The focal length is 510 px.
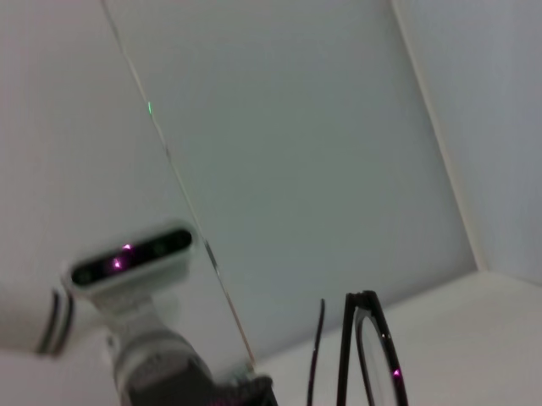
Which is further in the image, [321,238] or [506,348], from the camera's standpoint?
[321,238]

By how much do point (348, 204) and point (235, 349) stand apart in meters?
0.271

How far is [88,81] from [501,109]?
525 millimetres

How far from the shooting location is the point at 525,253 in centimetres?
73.6

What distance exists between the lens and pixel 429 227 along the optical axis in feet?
2.609

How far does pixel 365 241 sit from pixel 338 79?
243 millimetres

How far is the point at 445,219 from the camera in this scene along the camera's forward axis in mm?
800

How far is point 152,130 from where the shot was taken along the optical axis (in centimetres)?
68.6

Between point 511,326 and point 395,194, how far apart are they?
23.9 cm

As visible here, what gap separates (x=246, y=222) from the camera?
0.728m

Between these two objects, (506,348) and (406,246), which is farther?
(406,246)

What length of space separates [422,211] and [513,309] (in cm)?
18.7

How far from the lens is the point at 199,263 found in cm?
72.1

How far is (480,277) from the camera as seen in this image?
2.711ft

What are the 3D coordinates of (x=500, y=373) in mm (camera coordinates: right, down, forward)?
(246, 187, 571)

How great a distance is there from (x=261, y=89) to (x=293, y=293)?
300 millimetres

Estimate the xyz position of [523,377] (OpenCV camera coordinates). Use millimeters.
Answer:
(261, 184, 548)

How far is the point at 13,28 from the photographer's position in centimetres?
63.3

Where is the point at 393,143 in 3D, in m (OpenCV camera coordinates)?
(0.173, -0.091, 0.765)

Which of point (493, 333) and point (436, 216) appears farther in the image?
point (436, 216)

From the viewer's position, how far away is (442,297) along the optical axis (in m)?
0.808
